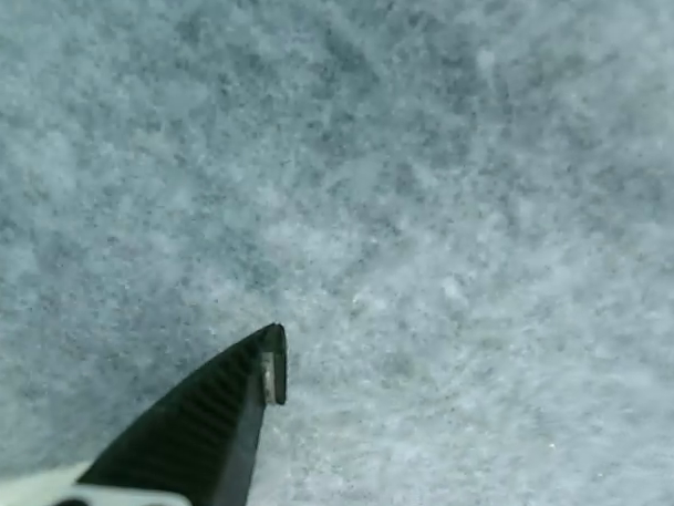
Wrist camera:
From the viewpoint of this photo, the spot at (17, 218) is 5 in away.
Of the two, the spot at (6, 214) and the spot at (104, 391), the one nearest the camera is the spot at (6, 214).
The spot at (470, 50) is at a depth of 4 in.
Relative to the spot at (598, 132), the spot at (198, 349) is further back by 1 in.
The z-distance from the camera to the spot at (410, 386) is 6 in.
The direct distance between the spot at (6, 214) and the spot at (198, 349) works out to 2 in.
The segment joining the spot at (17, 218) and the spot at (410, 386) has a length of 4 in.
